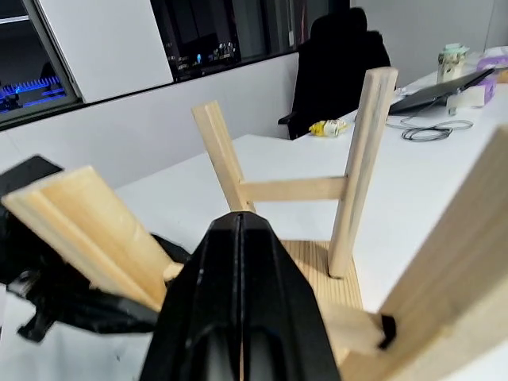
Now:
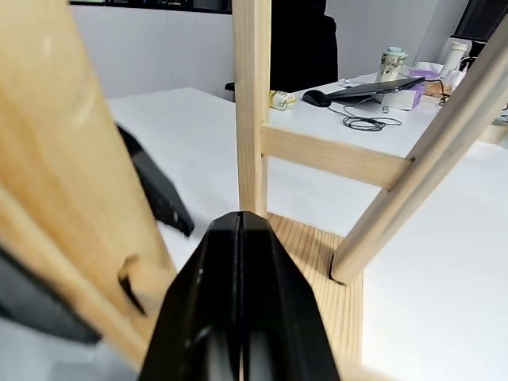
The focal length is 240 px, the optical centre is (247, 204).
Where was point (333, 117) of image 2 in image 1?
[391, 133]
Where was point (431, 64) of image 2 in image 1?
[502, 48]
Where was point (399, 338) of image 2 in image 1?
[477, 358]
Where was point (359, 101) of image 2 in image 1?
[419, 110]
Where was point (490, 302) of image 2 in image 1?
out of view
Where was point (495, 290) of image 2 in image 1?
out of view
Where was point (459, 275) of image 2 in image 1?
out of view
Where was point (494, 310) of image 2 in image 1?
out of view
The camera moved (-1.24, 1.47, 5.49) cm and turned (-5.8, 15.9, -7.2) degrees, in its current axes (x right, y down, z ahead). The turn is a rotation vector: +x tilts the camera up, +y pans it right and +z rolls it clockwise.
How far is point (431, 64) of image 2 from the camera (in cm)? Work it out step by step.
Same point in image 1: (502, 48)
Lens distortion: too large to triangulate
Estimated depth ≈ 101.8 cm
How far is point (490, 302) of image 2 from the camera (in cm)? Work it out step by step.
Same point in image 1: out of view, so can't triangulate
Estimated depth ≈ 23.4 cm
